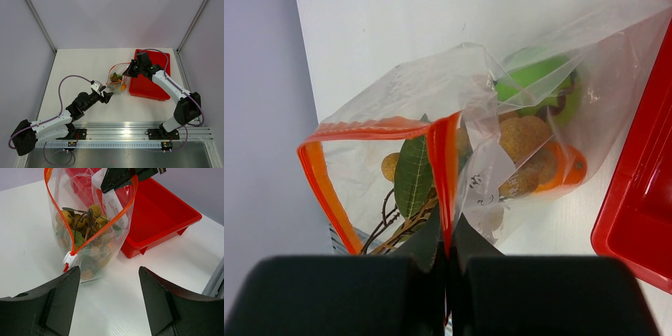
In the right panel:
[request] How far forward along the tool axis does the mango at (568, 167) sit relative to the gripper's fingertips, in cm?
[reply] 8.8
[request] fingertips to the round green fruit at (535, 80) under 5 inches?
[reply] no
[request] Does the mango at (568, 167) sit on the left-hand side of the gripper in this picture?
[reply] no
